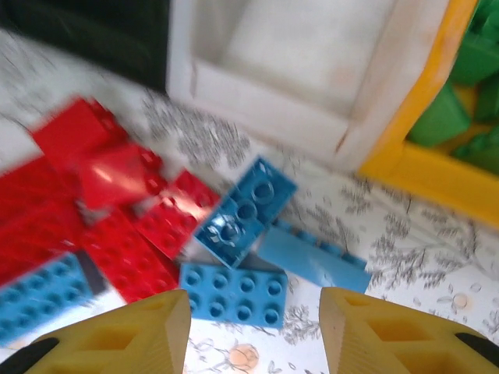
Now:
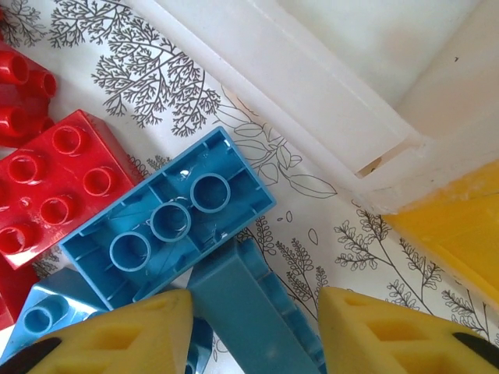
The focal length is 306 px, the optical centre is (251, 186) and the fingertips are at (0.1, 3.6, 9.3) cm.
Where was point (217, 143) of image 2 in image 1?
[258, 165]
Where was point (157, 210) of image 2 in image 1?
[238, 209]
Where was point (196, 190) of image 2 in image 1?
[255, 193]
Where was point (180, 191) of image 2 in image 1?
[245, 196]
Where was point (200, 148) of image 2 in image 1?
[251, 171]
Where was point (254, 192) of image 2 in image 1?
[285, 186]
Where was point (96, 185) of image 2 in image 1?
[201, 204]
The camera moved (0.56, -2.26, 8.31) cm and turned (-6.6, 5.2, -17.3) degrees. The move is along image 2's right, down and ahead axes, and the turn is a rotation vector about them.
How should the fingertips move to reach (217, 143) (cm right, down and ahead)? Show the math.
Match in image 1: (258, 165)
Lens distortion: small
Corrected for the turn = (258, 165) rotated by (6.6, -5.2, 17.3) degrees = (242, 129)
Disparity in x = 242 - 217 = 25 px
Pixels from centre = 242 - 251 = -9 px
Depth = (focal length * move right - pixels from centre * move ahead) / disparity = (306 * 0.56 - (-9) * 8.31) / 25 = (171.36 - (-74.79)) / 25 = 246.15 / 25 = 9.8 cm
Right of the camera = (x - centre x) * depth / focal length = (217 - 251) * 9.8 / 306 = -1.1 cm
Down from the camera = (y - centre y) * depth / focal length = (143 - 186) * 9.8 / 306 = -1.4 cm
From the fingertips = (right, down, depth) - fingertips = (-1.1, -1.4, 9.8) - (0.1, 3.6, 9.3) = (-1.2, -5.0, 0.5) cm
Would the fingertips close on that exact spot? no
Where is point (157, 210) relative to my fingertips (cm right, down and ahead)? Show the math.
Match in image 1: (238, 209)
Lens distortion: small
Corrected for the turn = (238, 209) rotated by (6.6, -5.2, 17.3) degrees = (209, 165)
Disparity in x = 209 - 157 = 52 px
Pixels from centre = 209 - 251 = -42 px
Depth = (focal length * move right - pixels from centre * move ahead) / disparity = (306 * 0.56 - (-42) * 8.31) / 52 = (171.36 - (-349.02)) / 52 = 520.38 / 52 = 10.0 cm
Right of the camera = (x - centre x) * depth / focal length = (157 - 251) * 10.0 / 306 = -3.1 cm
Down from the camera = (y - centre y) * depth / focal length = (210 - 186) * 10.0 / 306 = 0.8 cm
From the fingertips = (right, down, depth) - fingertips = (-3.1, 0.8, 10.0) - (0.1, 3.6, 9.3) = (-3.2, -2.8, 0.7) cm
Would the fingertips close on that exact spot? no
